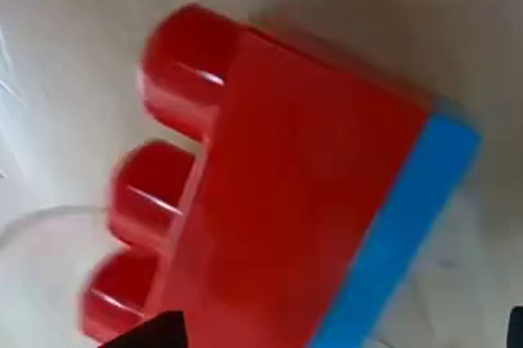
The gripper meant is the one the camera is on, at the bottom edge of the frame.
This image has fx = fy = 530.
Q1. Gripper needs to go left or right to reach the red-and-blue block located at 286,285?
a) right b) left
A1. b

